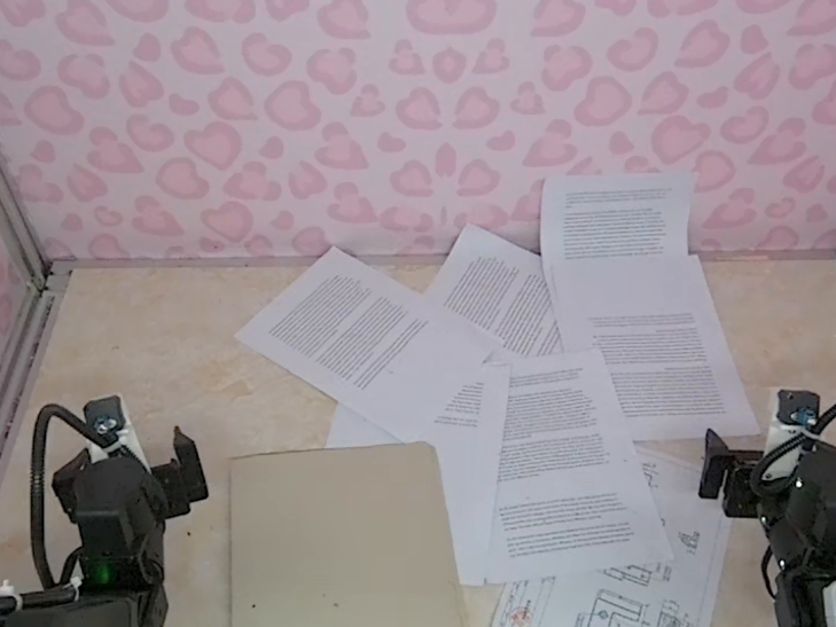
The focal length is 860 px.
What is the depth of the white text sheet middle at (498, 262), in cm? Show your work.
Real size ≈ 14.0 cm
Edges: (450, 252), (547, 272)
Size in the image = sqrt((547 - 450)^2 + (272 - 252)^2) = 99 px
Depth = focal length * real size / size in the image = 860 * 14.0 / 99 = 121.6 cm
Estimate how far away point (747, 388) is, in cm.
109.3
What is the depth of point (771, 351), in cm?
112.8
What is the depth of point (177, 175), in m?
1.152
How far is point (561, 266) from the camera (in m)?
1.209
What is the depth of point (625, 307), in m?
1.183
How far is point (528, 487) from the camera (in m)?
0.995
